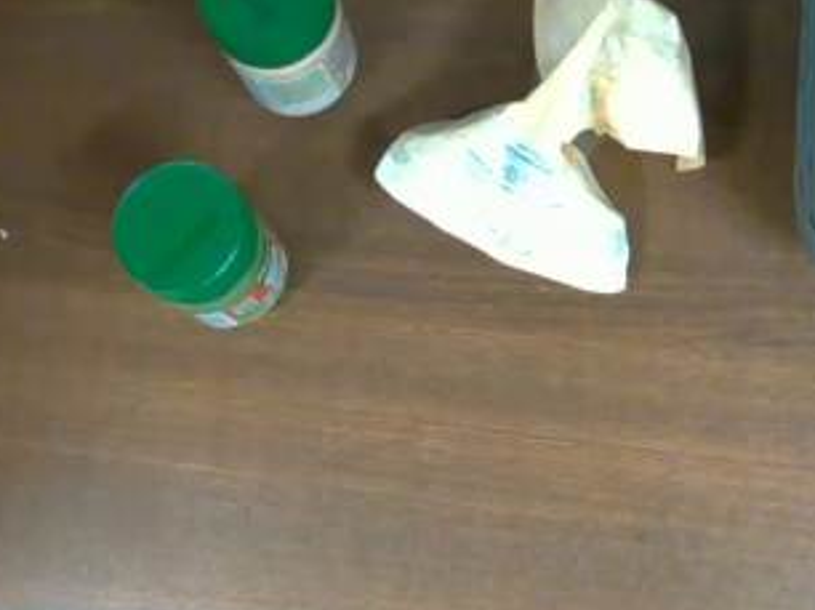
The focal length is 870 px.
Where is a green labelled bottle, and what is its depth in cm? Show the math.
Pixel: (203, 257)
Edges: (134, 182), (266, 314)
Span in pixels = sqrt((266 - 134)**2 + (314 - 182)**2) = 187 px
True span ~ 9.6 cm
Distance = focal length * true span / span in pixels = 870 * 9.6 / 187 = 44.7 cm
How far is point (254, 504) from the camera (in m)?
0.48
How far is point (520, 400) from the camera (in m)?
0.46
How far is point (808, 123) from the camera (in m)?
0.42
